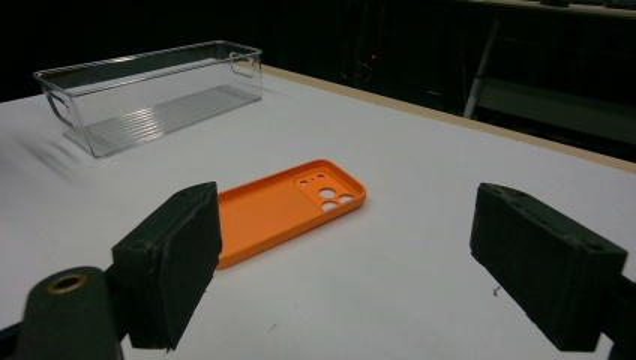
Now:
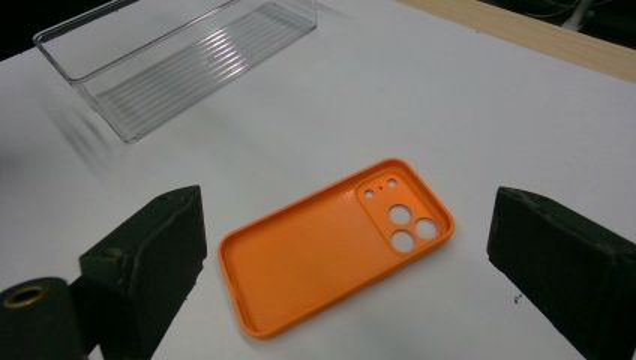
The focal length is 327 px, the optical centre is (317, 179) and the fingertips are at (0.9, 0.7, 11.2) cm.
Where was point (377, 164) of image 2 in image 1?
[309, 162]
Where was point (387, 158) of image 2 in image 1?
[317, 159]
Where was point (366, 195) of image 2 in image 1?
[302, 184]
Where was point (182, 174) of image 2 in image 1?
[147, 178]
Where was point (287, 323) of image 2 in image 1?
[242, 250]
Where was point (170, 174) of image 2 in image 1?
[136, 178]
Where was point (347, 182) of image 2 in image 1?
[286, 173]
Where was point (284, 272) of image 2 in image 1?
[237, 226]
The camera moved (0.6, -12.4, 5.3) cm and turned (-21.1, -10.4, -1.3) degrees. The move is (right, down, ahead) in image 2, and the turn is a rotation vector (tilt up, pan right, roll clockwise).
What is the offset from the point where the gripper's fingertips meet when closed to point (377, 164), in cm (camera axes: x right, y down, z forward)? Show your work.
In image 1: (309, 162)
Lens distortion: small
With the camera's turn undone = (309, 162) rotated by (21.1, 10.4, 1.3) degrees = (374, 32)
Shift in y = 32 − 164 = -132 px
Pixels from centre = 32 − 179 = -147 px
Depth = (focal length × move down − pixels from centre × move ahead) / shift = (327 × (-12.4) − (-147) × 5.3) / (-132) = (-4054.8 − (-779.1)) / (-132) = -3275.7 / (-132) = 24.8 cm
Right of the camera = (x − centre x) × depth / focal length = (377 − 317) × 24.8 / 327 = 4.6 cm
Down from the camera = (y − centre y) × depth / focal length = (164 − 179) × 24.8 / 327 = -1.1 cm
Offset = (right, down, depth) − fingertips = (4.6, -1.1, 24.8) − (0.9, 0.7, 11.2) = (3.7, -1.8, 13.6) cm
Would the fingertips close on that exact spot? no
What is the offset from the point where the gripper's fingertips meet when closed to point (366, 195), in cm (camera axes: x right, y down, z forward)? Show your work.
In image 1: (302, 184)
Lens distortion: small
With the camera's turn undone = (302, 184) rotated by (21.1, 10.4, 1.3) degrees = (365, 58)
Shift in y = 58 − 195 = -137 px
Pixels from centre = 58 − 179 = -121 px
Depth = (focal length × move down − pixels from centre × move ahead) / shift = (327 × (-12.4) − (-121) × 5.3) / (-137) = (-4054.8 − (-641.3)) / (-137) = -3413.5 / (-137) = 24.9 cm
Right of the camera = (x − centre x) × depth / focal length = (366 − 317) × 24.9 / 327 = 3.7 cm
Down from the camera = (y − centre y) × depth / focal length = (195 − 179) × 24.9 / 327 = 1.2 cm
Offset = (right, down, depth) − fingertips = (3.7, 1.2, 24.9) − (0.9, 0.7, 11.2) = (2.8, 0.5, 13.7) cm
Would the fingertips close on that exact spot? no
